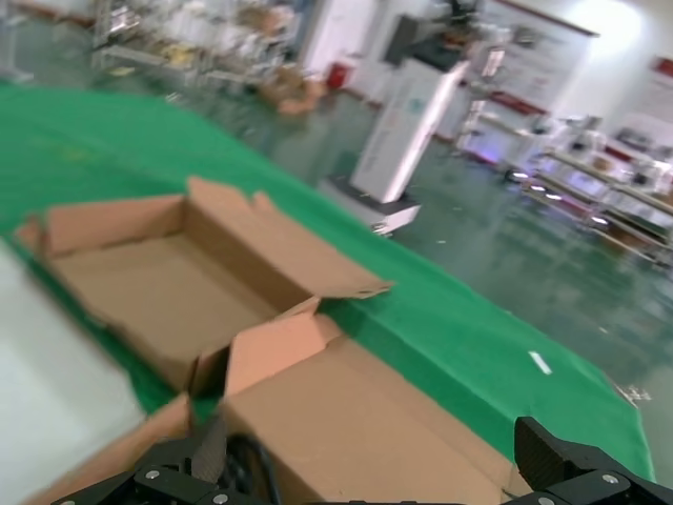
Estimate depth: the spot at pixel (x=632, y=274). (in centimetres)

Around 456.1 centimetres

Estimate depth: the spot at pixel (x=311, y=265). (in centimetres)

Around 60.3 centimetres

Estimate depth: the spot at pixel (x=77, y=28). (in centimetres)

Around 427.1 centimetres

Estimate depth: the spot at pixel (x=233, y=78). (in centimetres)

Around 496.5 centimetres

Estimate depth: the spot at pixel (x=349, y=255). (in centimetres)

Around 72.1 centimetres

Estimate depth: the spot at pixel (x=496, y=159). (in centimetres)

Around 563.5 centimetres

